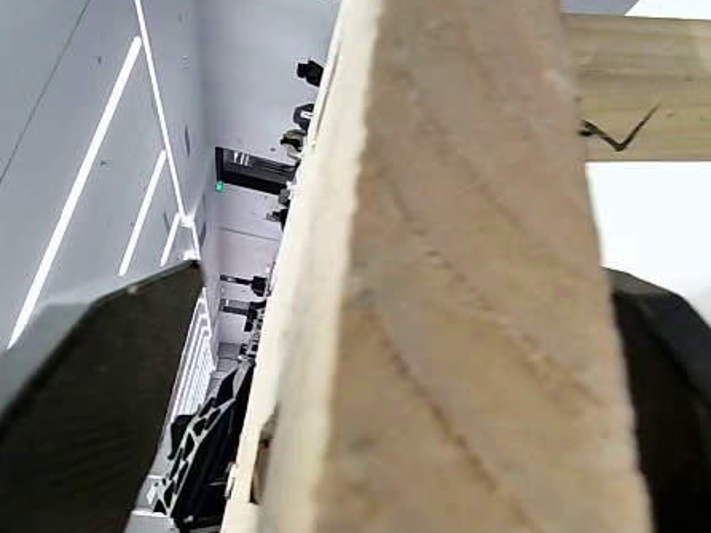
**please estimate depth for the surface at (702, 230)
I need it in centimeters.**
25.3 centimeters

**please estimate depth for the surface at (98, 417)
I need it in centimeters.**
6.6 centimeters

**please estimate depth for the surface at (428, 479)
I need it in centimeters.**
4.7 centimeters

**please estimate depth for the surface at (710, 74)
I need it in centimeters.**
10.5 centimeters

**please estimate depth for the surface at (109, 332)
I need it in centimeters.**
6.8 centimeters

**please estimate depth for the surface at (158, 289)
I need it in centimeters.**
8.2 centimeters

